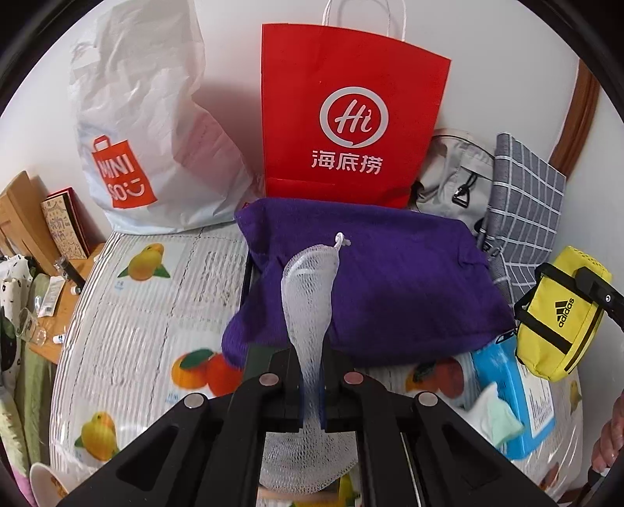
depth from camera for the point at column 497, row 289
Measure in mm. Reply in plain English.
In camera coordinates, the point at column 497, row 289 has a depth of 265 mm.
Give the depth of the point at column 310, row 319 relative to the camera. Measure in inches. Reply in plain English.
Seen from the camera, the point at column 310, row 319 lies at a depth of 3.6 in.
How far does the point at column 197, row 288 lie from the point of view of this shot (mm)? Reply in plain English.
The point at column 197, row 288 lies at roughly 266 mm from the camera.
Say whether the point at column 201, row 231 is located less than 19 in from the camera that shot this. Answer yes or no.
yes
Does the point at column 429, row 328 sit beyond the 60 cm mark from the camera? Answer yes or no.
no
